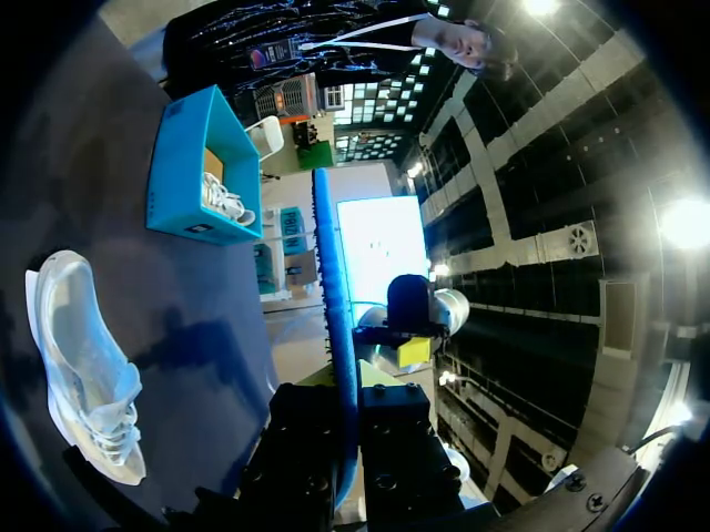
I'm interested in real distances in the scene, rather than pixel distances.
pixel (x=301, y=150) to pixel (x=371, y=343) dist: 747 cm
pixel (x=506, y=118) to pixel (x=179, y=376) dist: 570 cm
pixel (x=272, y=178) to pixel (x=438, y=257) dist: 556 cm
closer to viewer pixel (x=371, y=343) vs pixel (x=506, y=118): pixel (x=371, y=343)
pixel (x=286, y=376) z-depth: 206 cm
